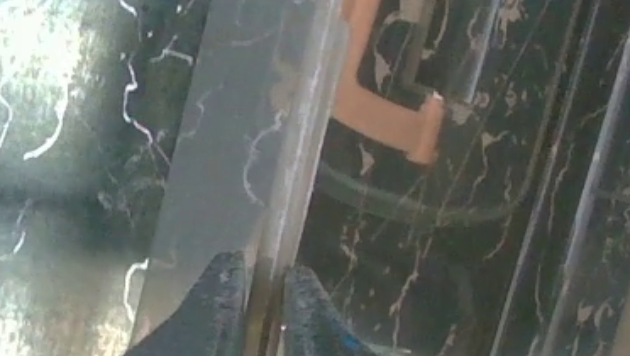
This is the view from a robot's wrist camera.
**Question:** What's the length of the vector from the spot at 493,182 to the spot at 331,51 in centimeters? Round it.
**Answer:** 18 cm

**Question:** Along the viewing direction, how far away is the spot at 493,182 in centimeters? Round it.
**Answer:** 31 cm

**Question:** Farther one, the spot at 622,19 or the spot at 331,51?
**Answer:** the spot at 622,19

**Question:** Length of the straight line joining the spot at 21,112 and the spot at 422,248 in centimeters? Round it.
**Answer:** 16 cm

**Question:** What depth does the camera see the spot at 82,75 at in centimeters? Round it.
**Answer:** 23 cm

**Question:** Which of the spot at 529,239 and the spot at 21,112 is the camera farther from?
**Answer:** the spot at 529,239

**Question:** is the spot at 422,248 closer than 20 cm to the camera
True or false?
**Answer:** false

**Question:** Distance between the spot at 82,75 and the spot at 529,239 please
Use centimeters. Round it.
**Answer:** 20 cm

